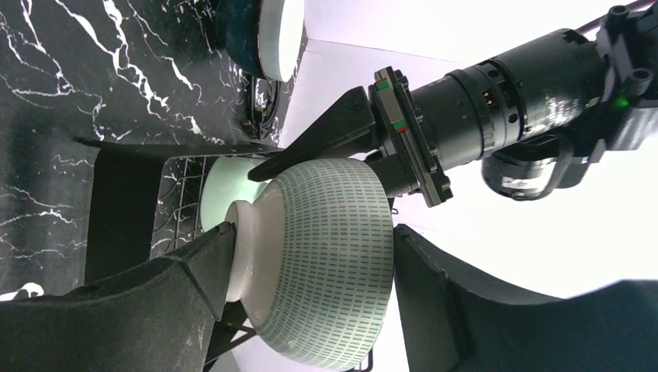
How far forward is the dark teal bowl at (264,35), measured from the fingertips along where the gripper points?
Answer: 27.6 cm.
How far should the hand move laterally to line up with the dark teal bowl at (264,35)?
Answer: 5.8 cm to the left.
